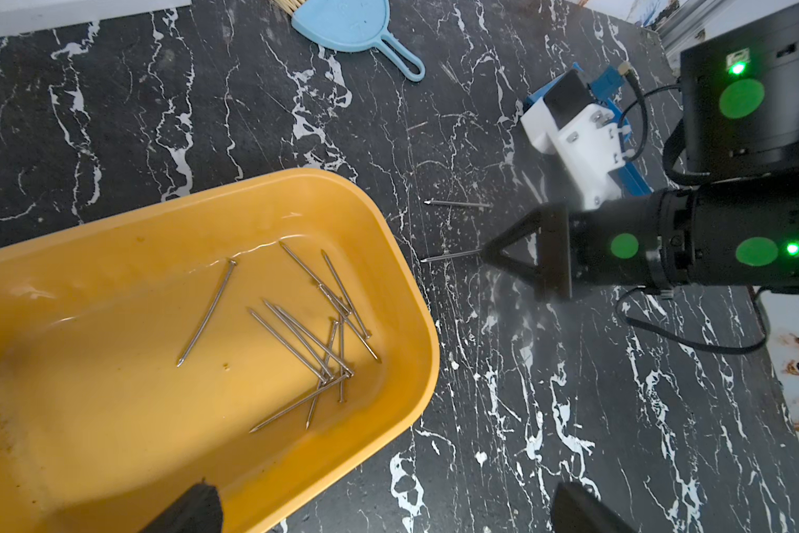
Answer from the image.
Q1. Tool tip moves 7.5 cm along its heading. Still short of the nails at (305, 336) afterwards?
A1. yes

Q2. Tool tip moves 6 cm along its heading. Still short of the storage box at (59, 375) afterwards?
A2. yes

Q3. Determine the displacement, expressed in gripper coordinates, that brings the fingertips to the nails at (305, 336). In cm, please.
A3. left by 6.1, down by 4.9, forward by 15.7

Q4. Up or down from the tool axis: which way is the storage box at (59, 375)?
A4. down

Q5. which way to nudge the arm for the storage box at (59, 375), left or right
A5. left

